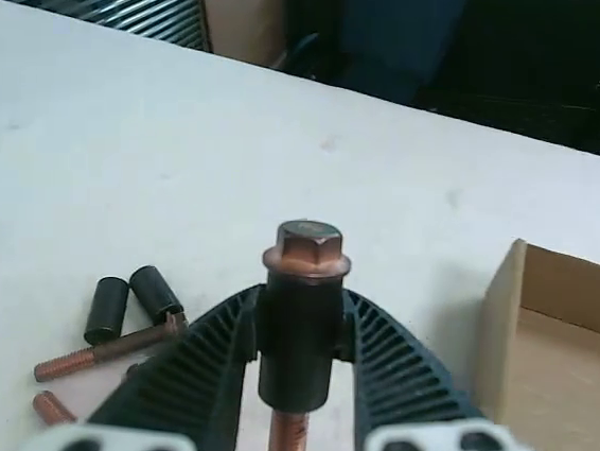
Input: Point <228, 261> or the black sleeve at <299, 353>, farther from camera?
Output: point <228, 261>
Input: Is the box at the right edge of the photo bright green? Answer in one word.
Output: No
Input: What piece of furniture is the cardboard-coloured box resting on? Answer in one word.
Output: Table
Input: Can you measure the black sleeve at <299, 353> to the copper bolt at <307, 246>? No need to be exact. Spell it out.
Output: one inch
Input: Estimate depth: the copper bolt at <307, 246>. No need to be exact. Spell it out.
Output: five inches
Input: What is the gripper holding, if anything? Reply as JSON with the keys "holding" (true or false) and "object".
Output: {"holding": true, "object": "copper-coloured bolt with a black sleeve around it"}
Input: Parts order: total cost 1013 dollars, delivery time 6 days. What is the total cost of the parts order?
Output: The total cost of the parts order is 1013 dollars.
